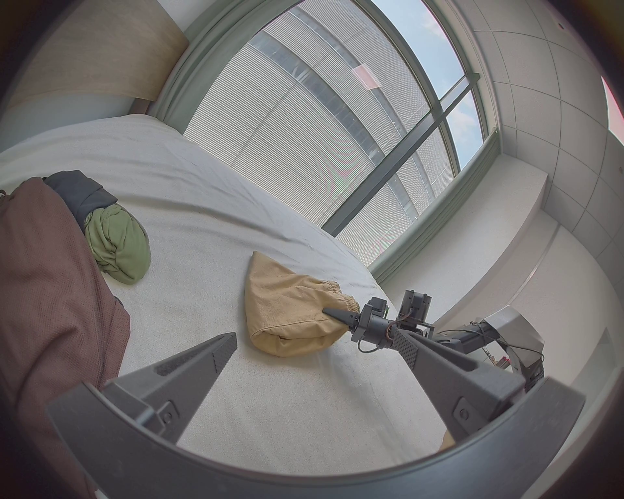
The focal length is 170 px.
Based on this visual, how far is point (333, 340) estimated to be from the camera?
317 mm

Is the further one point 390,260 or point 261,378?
point 390,260

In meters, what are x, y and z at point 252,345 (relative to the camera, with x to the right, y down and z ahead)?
(-0.098, 0.157, 0.244)

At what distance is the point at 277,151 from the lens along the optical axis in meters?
1.054

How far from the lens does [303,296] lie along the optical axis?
13.94 inches

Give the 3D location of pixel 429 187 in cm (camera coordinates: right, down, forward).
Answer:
(129.6, -68.9, 156.4)

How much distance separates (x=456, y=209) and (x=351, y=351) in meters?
2.245

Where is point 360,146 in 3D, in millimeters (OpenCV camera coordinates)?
(396, -845, 1207)

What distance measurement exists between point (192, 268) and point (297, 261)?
1.196ft

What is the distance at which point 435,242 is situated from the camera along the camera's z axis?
176.6cm

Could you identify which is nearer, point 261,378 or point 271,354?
point 261,378

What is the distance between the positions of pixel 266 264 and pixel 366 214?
1327 millimetres

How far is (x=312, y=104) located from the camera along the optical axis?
3.035 ft

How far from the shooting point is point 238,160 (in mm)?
1003

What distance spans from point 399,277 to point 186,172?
2.184m

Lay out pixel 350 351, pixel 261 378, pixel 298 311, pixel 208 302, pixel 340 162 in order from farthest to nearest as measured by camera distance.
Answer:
pixel 340 162 > pixel 350 351 > pixel 298 311 > pixel 208 302 > pixel 261 378

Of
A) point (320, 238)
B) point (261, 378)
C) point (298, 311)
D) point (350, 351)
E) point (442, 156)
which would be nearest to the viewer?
point (261, 378)

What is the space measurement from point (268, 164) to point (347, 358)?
3.931ft

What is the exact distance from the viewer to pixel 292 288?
36.8 cm

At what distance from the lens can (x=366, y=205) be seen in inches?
57.49

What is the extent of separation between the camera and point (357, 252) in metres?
1.742

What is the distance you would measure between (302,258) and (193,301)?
17.66 inches

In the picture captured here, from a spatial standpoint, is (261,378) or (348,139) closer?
(261,378)
